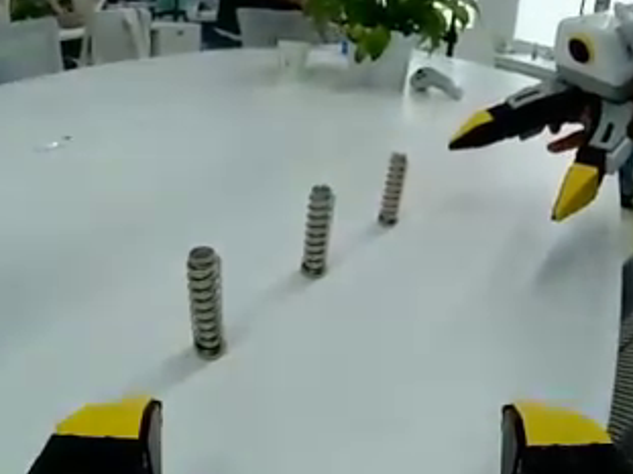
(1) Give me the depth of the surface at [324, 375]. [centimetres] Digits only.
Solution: 20.4
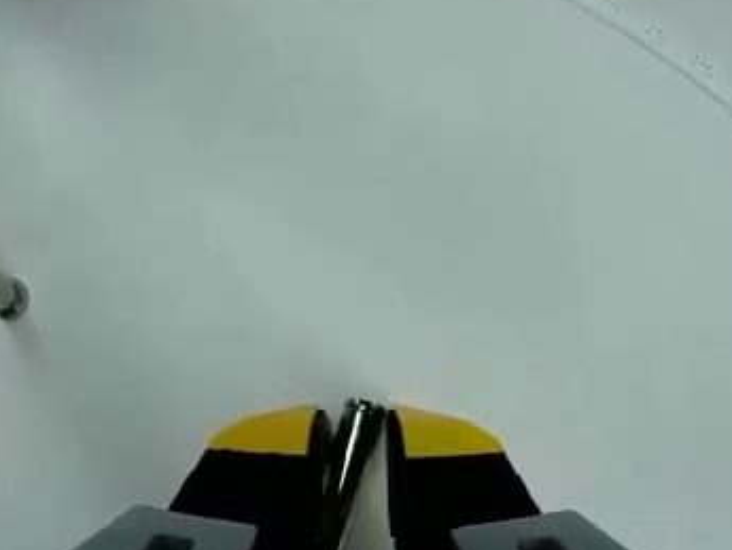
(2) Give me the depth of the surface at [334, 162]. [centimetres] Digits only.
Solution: 16.9
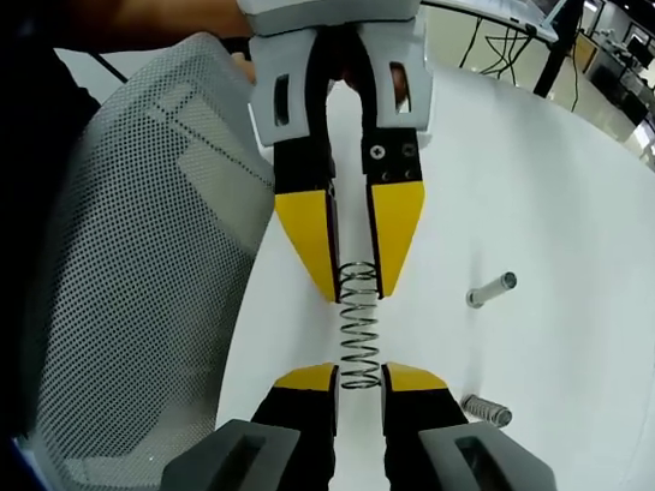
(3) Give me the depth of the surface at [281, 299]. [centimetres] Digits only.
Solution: 20.4
